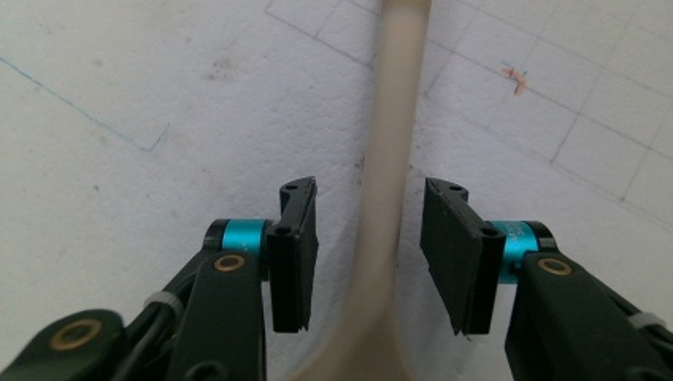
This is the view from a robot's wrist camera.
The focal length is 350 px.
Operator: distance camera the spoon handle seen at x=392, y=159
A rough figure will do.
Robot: About 5 inches.
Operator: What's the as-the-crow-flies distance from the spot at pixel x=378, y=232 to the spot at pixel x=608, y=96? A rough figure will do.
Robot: About 4 inches.
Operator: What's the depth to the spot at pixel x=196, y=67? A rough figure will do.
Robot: About 5 inches.
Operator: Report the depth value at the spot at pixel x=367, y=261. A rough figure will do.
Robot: About 4 inches.
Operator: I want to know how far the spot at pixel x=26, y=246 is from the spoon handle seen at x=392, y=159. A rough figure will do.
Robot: About 5 inches.
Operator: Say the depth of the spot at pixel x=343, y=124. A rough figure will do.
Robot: About 5 inches.
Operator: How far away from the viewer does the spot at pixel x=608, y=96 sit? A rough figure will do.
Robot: About 5 inches.
